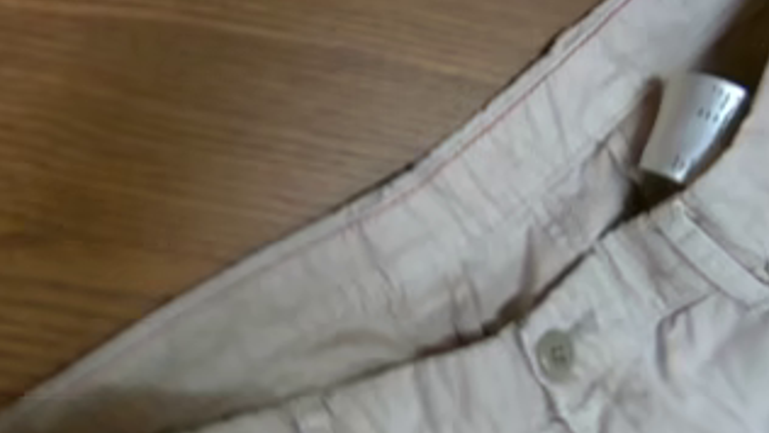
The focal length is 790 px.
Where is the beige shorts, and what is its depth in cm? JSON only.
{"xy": [512, 383], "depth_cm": 31.1}
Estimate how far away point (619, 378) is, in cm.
31.4
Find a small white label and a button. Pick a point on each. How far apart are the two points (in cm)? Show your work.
Small white label: pixel (702, 98), depth ≈ 30.1 cm
Button: pixel (556, 346), depth ≈ 30.8 cm
Gap in the image plane ≈ 11.0 cm
Depth gap = 30.8 − 30.1 = 0.7 cm
Straight-line distance = √(gap in the image plane² + depth gap²) = √(11.0² + 0.7²) = 11.0 cm
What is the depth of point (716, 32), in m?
0.312
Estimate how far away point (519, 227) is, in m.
0.310
